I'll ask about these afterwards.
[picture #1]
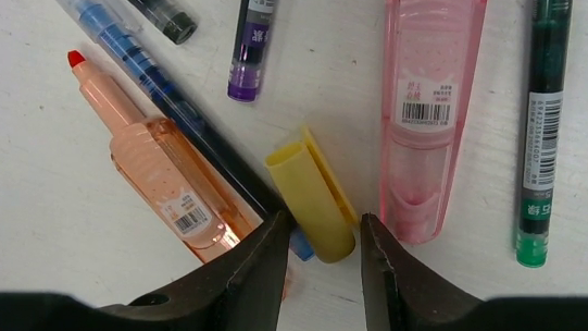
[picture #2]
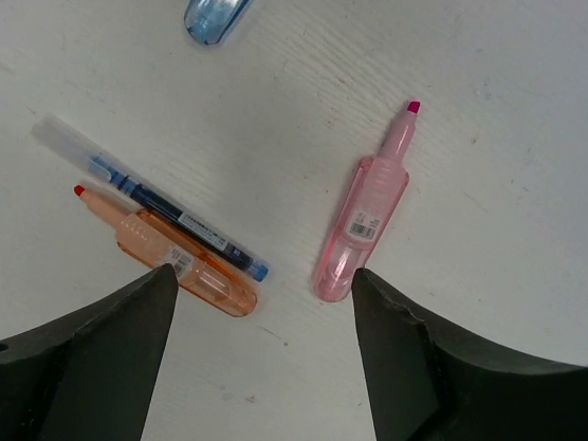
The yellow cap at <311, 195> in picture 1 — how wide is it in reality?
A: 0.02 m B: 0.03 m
A
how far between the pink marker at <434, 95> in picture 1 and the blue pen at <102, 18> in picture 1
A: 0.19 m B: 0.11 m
B
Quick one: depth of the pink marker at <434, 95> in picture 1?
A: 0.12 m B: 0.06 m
A
